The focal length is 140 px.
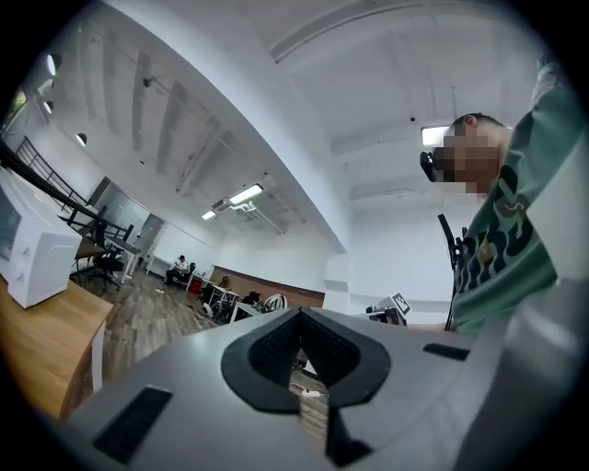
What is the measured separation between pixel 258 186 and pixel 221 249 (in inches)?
169.03

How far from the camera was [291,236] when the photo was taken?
362.0 centimetres

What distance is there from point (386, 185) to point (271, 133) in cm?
216.0

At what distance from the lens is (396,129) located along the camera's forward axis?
1.390m

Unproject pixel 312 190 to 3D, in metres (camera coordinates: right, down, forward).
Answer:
(0.172, -0.537, 1.488)

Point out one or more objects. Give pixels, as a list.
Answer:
- microwave (27, 249)

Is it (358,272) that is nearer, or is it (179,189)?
(358,272)

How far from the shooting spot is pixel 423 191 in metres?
1.735

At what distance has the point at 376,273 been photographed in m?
2.032

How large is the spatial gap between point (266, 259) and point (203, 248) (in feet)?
11.370

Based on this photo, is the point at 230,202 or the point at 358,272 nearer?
the point at 358,272

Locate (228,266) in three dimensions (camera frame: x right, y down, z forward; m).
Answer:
(-2.474, 0.987, 4.706)

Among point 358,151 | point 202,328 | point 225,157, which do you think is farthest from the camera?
point 225,157

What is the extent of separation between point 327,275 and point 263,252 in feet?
7.209

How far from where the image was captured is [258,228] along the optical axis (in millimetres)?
4697

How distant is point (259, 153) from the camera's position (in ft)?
3.492

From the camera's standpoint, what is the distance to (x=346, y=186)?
2429mm

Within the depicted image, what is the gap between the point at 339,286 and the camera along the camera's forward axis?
87.69 inches
